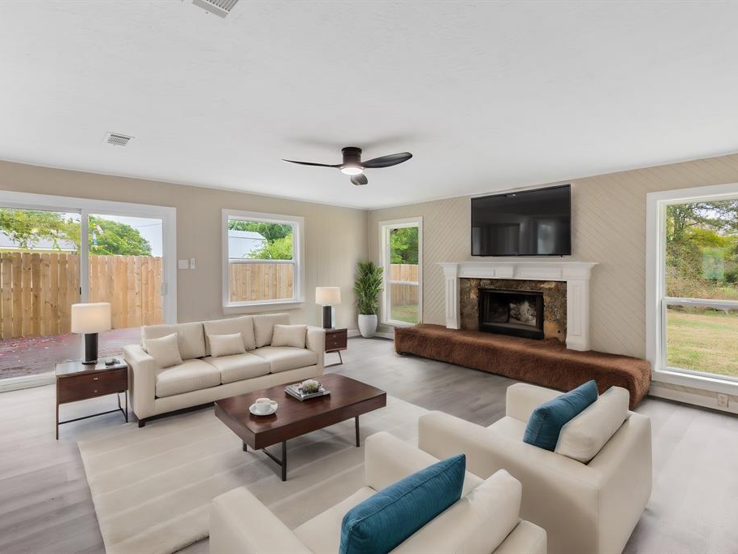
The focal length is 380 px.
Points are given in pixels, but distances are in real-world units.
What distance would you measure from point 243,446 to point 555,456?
2.26 metres

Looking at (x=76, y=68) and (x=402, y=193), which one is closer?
(x=76, y=68)

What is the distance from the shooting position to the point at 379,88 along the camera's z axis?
248 centimetres

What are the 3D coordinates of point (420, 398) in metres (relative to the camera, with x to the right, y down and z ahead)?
(0.55, 1.30, 4.09)

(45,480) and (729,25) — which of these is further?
(45,480)

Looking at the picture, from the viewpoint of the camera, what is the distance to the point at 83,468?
107 inches

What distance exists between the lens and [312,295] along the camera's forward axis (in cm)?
684

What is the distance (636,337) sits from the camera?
437cm

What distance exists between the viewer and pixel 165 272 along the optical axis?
5.25 m

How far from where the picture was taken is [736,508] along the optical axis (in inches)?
88.4

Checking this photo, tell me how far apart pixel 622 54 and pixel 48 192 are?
5.57m

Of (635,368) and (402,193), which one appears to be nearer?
(635,368)

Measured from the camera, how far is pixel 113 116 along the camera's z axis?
9.75ft

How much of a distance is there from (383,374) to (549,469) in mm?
3411

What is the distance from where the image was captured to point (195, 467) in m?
2.70

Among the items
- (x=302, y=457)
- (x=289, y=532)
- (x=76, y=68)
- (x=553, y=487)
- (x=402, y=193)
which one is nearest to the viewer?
(x=289, y=532)

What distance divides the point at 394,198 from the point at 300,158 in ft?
8.74

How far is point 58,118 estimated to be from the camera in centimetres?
300

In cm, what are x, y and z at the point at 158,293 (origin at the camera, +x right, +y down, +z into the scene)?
(-285, 23, 523)

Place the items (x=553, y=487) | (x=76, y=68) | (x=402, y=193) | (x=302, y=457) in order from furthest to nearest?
(x=402, y=193)
(x=302, y=457)
(x=76, y=68)
(x=553, y=487)

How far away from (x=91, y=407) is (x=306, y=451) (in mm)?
2474

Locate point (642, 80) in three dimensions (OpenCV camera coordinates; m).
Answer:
(1.67, -1.20, 2.31)

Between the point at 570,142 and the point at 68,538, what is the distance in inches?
179
